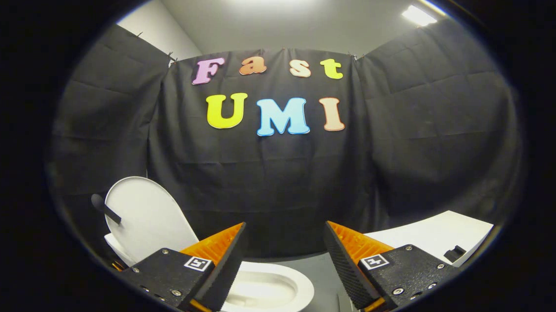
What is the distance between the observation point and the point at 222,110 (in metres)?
1.141

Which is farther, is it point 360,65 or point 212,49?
point 212,49

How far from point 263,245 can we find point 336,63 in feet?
6.453

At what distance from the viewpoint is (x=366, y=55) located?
1070 mm

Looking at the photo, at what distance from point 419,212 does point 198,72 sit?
2.119 meters

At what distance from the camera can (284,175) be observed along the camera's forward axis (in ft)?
3.552

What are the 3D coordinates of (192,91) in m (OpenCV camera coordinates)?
(-0.751, -0.643, 1.151)

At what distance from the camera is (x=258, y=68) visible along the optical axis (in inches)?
48.60

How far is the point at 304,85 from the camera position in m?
1.203

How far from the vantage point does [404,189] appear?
735mm

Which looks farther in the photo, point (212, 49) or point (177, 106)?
point (212, 49)

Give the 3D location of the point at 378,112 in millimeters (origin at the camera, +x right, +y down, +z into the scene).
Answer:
(745, -382, 993)

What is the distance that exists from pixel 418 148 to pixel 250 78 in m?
1.357

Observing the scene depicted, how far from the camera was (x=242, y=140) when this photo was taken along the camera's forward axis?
110.2 centimetres

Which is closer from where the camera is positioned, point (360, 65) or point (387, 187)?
point (387, 187)

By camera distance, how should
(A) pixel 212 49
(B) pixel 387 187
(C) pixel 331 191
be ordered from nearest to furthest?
(B) pixel 387 187
(C) pixel 331 191
(A) pixel 212 49

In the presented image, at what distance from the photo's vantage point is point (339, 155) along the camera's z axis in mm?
1130

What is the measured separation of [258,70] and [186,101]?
0.689m

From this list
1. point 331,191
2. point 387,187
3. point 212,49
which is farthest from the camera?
point 212,49

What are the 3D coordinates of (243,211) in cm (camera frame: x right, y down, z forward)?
(-24.7, 43.7, 104.1)

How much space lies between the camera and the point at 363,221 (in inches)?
41.17

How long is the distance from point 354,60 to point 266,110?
1160 mm

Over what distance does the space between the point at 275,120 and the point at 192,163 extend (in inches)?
27.61
